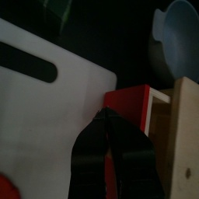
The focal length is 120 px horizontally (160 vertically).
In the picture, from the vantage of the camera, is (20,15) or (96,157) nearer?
(96,157)

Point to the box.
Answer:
(183,132)

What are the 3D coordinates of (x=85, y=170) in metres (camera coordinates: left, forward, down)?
(0.008, 0.071, 0.031)

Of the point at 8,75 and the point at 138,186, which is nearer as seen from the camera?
the point at 138,186

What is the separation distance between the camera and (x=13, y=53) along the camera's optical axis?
0.507ft

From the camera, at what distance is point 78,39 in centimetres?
19.4

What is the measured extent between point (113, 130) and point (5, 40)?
0.159 metres

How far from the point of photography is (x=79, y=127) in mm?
181

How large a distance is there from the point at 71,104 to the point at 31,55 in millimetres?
72

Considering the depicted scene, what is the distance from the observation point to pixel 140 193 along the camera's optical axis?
63 millimetres

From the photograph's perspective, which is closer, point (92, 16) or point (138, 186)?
point (138, 186)

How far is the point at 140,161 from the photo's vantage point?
71mm

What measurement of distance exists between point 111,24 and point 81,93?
0.113 meters

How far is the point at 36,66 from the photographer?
0.537 feet

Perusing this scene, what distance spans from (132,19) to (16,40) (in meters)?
0.202

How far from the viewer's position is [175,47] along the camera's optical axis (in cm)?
26.5

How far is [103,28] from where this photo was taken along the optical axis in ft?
0.700

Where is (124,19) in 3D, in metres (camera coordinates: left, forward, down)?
(-0.050, 0.232, -0.115)

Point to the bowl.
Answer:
(179, 39)
